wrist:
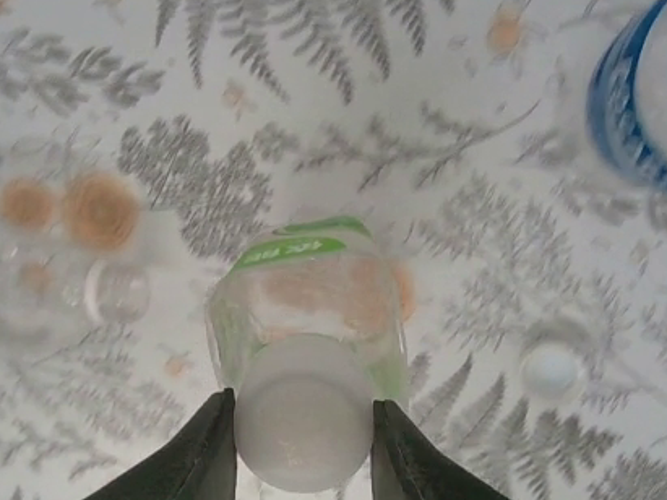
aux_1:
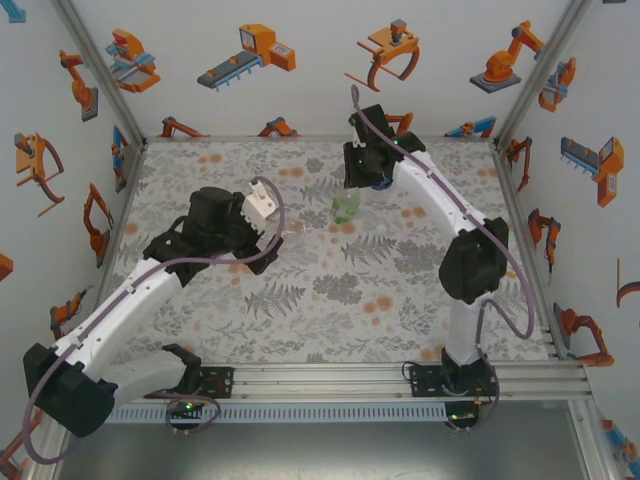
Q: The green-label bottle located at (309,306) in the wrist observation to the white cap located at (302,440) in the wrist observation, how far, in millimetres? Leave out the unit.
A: 56
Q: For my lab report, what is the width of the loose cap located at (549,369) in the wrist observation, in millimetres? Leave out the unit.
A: 30
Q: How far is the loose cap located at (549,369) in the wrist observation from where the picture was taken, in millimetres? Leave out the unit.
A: 306
